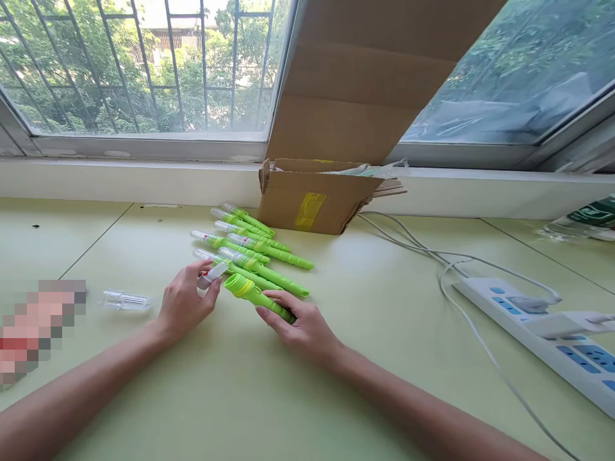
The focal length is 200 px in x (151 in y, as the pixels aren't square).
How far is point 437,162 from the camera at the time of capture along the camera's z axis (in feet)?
2.228

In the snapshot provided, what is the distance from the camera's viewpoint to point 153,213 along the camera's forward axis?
0.441 m

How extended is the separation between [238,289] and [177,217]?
14.10 inches

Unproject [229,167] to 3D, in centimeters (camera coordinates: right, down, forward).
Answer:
(-19.8, -22.7, 50.8)

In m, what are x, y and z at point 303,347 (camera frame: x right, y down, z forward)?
(-0.007, 0.183, 0.260)

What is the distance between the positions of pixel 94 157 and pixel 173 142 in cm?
23.8

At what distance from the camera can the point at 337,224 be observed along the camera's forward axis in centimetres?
53.2

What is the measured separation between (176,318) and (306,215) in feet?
1.223

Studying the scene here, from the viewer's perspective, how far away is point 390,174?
0.515 metres

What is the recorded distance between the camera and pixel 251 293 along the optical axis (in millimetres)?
267

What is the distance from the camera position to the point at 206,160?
480mm

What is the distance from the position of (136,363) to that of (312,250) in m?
0.453

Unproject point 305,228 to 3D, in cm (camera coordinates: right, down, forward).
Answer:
(-0.6, -0.8, 52.3)

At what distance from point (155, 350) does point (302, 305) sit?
19.9cm

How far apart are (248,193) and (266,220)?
140 millimetres

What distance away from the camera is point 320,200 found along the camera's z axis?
18.70 inches

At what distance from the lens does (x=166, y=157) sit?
439 millimetres

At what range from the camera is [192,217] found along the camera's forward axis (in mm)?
486
